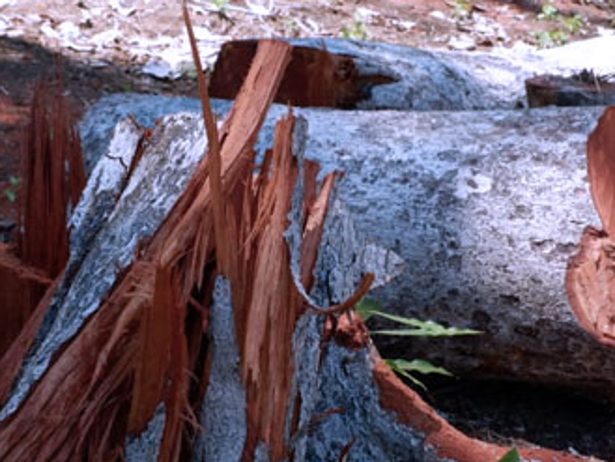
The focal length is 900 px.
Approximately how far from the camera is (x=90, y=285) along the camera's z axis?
62.6 inches

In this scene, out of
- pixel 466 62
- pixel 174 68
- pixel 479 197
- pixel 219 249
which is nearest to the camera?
pixel 219 249

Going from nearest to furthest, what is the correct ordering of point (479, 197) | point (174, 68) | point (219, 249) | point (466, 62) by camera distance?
point (219, 249) → point (479, 197) → point (466, 62) → point (174, 68)

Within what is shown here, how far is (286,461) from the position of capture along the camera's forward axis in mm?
1554

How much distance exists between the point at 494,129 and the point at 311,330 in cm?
131

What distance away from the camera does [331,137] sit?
275cm

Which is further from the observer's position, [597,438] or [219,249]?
[597,438]

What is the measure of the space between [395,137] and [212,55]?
247 cm

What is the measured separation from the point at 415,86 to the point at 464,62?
1.59ft

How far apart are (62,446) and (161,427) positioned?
151 mm

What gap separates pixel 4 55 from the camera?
488 centimetres

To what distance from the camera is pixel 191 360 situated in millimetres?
1476

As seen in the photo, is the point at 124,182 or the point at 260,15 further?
the point at 260,15

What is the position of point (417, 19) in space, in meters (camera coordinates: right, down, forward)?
(0.75, -1.43, 6.06)

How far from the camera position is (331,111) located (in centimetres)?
301

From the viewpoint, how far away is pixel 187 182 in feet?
5.41

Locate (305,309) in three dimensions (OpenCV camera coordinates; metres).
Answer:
(0.00, 0.14, 1.56)

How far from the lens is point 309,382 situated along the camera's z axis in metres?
1.65

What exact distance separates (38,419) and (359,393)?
762 millimetres

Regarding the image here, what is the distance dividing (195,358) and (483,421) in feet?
4.44

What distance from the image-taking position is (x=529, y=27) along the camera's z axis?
6.28m

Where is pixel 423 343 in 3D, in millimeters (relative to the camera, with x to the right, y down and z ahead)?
(331, 320, 2544)

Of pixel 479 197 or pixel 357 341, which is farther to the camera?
pixel 479 197
